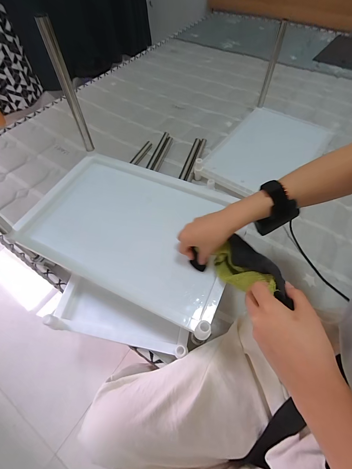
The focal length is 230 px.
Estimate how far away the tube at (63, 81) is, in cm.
47.4
